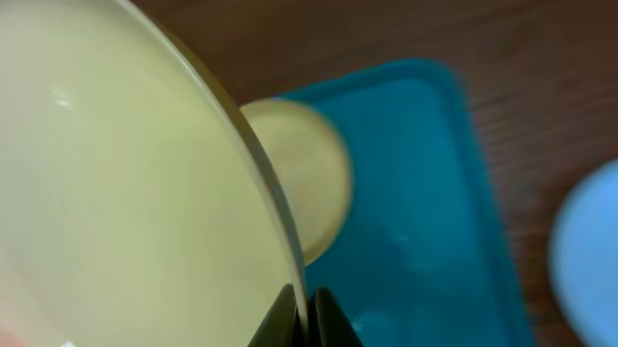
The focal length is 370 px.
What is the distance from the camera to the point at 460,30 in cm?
37.2

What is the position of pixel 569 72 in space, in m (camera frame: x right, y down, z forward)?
(0.235, -0.091, 0.333)

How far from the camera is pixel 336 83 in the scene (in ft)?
1.27

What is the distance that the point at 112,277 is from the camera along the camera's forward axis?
0.423ft

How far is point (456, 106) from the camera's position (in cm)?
35.5

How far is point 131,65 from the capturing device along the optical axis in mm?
104

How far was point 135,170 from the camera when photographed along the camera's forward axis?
0.382ft

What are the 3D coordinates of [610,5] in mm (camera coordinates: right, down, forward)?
(274, -153, 336)

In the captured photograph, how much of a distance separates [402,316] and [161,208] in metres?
0.27

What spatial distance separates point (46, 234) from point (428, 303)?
0.960 feet

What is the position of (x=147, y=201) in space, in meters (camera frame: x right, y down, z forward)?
(-0.052, 0.009, 0.118)

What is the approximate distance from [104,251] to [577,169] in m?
0.35

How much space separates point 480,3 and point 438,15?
0.135 feet

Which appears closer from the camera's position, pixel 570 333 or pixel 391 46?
pixel 570 333

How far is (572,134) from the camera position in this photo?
322mm

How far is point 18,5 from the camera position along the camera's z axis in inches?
4.10

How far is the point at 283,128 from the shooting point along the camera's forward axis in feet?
1.31

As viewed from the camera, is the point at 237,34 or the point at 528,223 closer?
the point at 528,223

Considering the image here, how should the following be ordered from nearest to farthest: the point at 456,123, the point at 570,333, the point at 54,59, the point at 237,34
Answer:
the point at 54,59, the point at 570,333, the point at 456,123, the point at 237,34

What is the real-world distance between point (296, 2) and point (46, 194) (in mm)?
385

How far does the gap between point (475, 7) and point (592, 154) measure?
0.18 meters

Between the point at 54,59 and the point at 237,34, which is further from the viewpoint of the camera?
the point at 237,34

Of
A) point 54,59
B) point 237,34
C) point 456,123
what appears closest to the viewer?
point 54,59
